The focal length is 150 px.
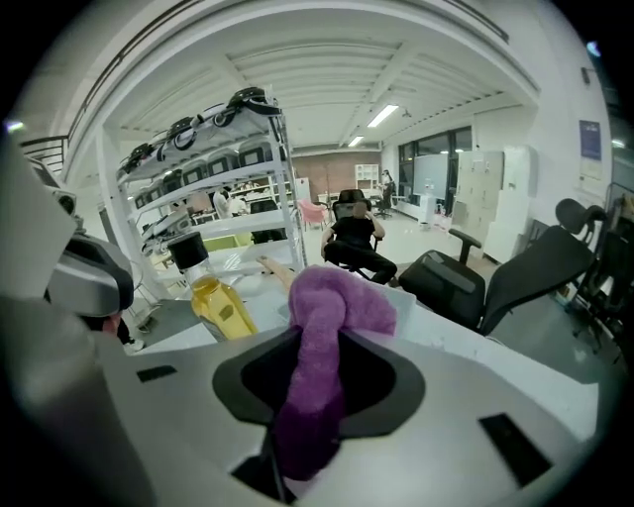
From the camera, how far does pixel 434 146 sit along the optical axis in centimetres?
293.7

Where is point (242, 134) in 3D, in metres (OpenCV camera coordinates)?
(-0.756, -1.160, 1.106)

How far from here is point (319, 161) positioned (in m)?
4.996

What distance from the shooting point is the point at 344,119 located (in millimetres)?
2971

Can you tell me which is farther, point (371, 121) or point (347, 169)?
point (347, 169)

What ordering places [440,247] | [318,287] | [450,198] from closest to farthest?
[318,287]
[440,247]
[450,198]

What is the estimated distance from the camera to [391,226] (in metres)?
3.642

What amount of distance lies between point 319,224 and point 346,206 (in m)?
2.579

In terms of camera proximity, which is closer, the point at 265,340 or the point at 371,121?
the point at 265,340

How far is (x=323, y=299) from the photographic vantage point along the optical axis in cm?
10.1

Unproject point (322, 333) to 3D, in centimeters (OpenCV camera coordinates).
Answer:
(0.1, 4.9, 8.7)

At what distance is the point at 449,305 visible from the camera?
53.5 cm

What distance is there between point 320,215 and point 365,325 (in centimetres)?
394.5

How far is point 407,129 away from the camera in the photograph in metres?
3.351

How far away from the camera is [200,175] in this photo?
1.026 metres

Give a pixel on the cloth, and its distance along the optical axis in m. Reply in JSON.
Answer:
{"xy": [336, 308], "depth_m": 0.098}

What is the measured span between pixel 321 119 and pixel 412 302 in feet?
14.136

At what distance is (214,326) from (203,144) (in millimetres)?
1762
